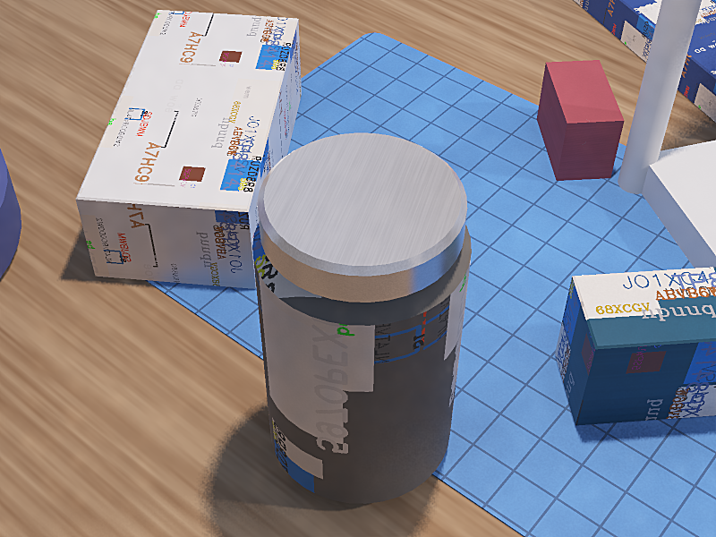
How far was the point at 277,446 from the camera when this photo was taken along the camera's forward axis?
1.241 feet

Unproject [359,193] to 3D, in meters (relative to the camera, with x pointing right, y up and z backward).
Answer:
(0.000, 0.022, -0.311)

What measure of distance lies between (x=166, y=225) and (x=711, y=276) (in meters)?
0.22

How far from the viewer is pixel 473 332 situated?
43.5cm

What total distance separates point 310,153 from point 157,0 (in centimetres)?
33.0

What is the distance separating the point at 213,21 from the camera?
0.51 metres

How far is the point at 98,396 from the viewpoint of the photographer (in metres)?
0.41

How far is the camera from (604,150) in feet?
1.61

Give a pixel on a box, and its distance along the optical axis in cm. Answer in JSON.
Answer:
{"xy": [192, 149], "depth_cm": 44.3}

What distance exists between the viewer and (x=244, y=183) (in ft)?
1.41

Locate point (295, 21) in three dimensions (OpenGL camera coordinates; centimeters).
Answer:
(-3.1, 12.2, -51.2)

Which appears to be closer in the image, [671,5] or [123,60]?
[671,5]

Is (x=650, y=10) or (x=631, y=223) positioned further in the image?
(x=650, y=10)

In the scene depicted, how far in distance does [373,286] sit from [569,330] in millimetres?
134

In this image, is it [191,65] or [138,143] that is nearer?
[138,143]

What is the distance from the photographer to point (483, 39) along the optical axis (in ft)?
1.92

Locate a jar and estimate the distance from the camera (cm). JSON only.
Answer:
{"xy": [361, 312], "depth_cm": 30.1}

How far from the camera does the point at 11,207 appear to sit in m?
0.46

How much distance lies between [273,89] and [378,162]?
0.17 metres
